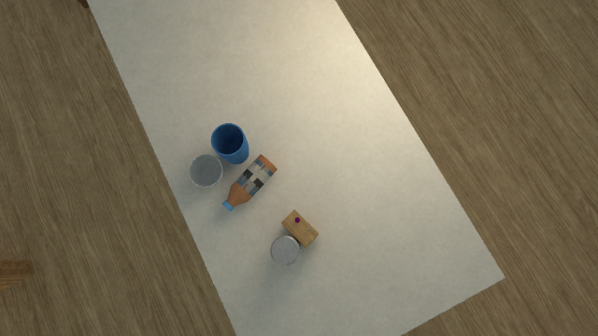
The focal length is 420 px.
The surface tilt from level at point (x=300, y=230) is 0°.
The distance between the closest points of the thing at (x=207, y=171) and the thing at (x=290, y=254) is 20.8 centimeters.
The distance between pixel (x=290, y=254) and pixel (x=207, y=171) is 33.5 centimeters.
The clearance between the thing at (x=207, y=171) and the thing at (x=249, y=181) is 3.0 centimeters.
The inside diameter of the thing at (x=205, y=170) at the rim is 8.1 centimeters.
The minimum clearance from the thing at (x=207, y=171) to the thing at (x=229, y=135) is 0.9 centimeters.
